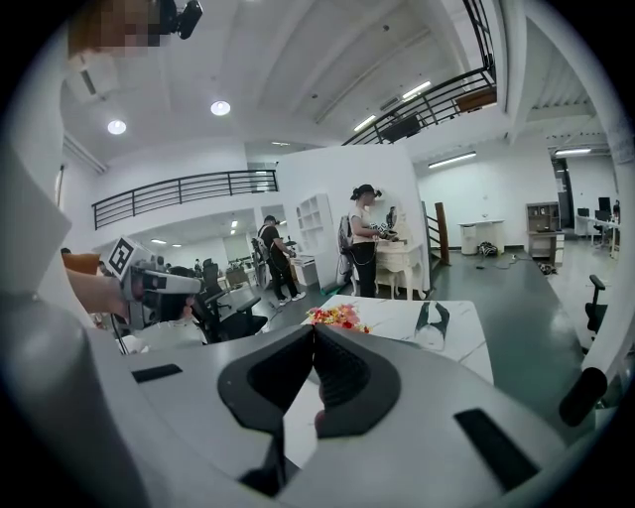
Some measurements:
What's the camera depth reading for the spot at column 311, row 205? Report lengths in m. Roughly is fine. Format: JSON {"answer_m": 3.1}
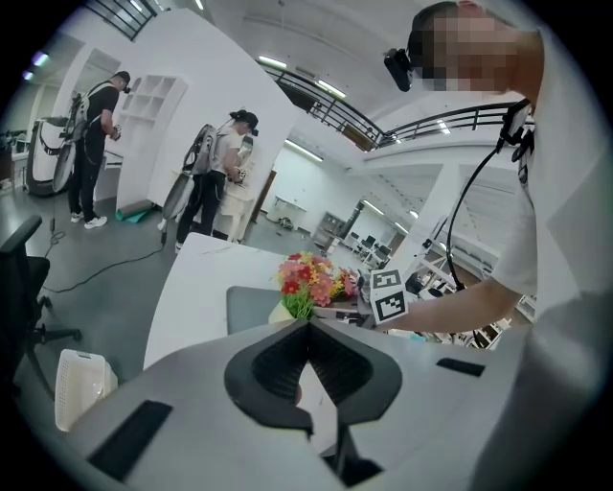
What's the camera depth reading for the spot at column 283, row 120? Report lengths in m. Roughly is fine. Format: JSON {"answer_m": 1.5}
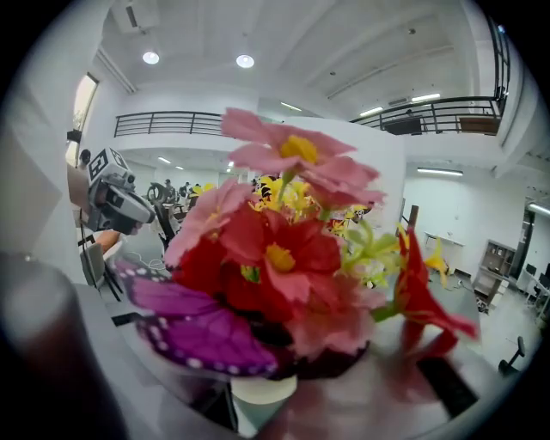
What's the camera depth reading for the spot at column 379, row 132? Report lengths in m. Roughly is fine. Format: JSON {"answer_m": 1.4}
